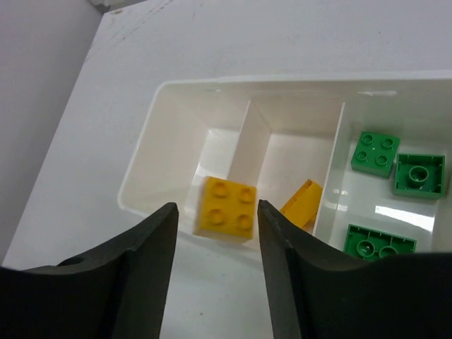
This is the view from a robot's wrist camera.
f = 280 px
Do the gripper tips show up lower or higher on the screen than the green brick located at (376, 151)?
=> lower
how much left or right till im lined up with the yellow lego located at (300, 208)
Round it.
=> right: 3 in
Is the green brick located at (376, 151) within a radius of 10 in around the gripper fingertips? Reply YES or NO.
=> YES
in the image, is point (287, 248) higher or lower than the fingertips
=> lower
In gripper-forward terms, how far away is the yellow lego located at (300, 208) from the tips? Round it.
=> roughly 2 in
